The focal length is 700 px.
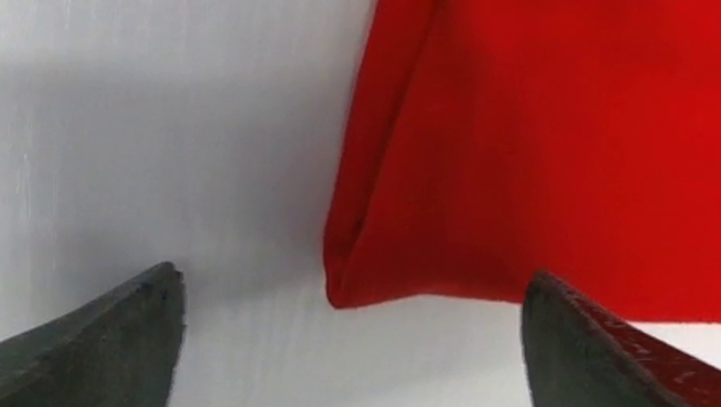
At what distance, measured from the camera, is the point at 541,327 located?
0.130 meters

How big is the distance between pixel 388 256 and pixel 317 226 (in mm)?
19

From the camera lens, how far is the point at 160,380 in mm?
134

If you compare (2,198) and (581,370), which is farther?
(2,198)

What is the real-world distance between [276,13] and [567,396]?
3.49 inches

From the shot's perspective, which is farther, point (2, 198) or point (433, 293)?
point (433, 293)

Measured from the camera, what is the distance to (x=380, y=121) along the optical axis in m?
0.153

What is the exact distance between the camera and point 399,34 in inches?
5.75

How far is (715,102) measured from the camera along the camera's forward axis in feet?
0.601

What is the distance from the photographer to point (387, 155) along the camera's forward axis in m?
0.156

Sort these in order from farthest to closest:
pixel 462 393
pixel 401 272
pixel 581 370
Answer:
pixel 462 393, pixel 401 272, pixel 581 370

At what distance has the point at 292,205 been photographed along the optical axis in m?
0.155

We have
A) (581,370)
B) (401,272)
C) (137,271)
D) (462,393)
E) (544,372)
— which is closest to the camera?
(581,370)

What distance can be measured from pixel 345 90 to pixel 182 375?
76 millimetres

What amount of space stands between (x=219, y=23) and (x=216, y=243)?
0.156 feet

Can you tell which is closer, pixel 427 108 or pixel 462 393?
pixel 427 108

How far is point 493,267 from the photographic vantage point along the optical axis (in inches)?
7.10

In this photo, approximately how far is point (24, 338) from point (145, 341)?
0.027m

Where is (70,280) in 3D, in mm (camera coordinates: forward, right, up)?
(144, -59, -16)

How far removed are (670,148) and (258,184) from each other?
112 millimetres

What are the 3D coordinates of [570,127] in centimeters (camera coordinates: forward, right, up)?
(17.1, 5.2, 1.9)

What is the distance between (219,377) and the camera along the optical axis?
6.58 inches

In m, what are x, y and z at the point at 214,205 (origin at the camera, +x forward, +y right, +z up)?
(0.149, -0.031, 0.000)
